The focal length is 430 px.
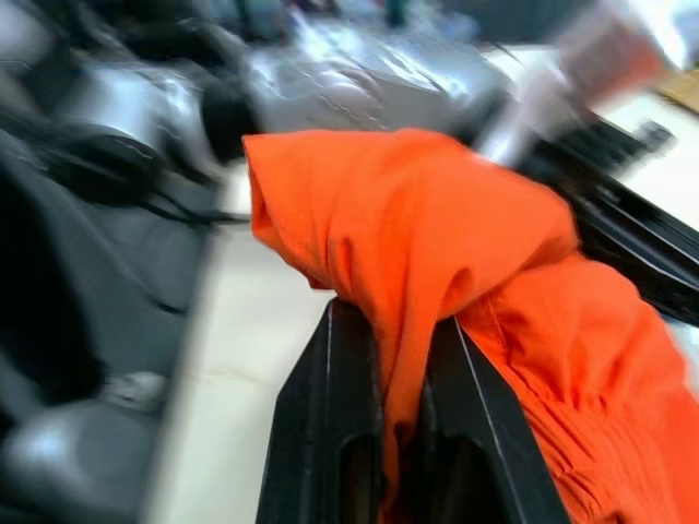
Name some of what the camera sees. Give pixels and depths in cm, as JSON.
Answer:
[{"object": "fabric", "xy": [437, 251], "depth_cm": 7.2}]

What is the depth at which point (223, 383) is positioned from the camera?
0.271 metres

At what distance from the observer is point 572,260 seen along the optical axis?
105mm

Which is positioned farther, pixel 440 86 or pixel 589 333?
pixel 440 86

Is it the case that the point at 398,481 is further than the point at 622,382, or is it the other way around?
the point at 622,382

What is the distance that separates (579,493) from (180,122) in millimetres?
263

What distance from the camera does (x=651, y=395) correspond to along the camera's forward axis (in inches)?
3.71

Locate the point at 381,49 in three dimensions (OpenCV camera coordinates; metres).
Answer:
(0.019, -0.107, 0.217)

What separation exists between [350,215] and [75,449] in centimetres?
35.9

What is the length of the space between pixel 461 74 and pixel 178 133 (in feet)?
0.545

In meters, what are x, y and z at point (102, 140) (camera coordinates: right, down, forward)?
(-0.136, -0.069, 0.242)

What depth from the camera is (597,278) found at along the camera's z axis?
104 mm

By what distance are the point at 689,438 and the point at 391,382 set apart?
0.083 m

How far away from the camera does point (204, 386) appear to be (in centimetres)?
27.4

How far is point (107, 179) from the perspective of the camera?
0.258m

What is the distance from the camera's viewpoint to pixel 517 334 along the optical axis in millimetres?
89

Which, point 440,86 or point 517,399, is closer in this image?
point 517,399

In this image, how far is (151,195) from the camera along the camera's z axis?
277mm
